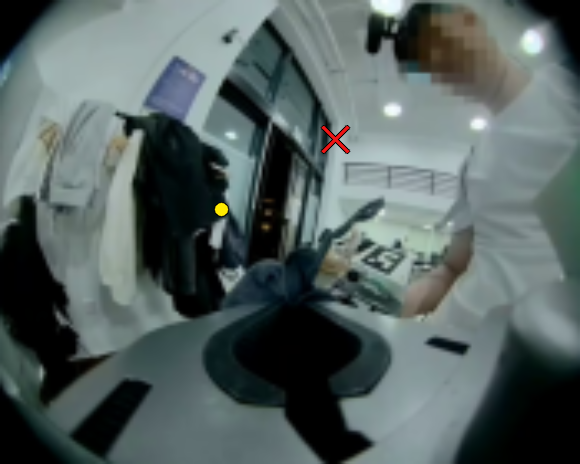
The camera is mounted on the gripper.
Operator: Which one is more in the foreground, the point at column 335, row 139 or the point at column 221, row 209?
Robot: The point at column 221, row 209.
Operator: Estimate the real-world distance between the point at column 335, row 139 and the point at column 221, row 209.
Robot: 15.1 feet.
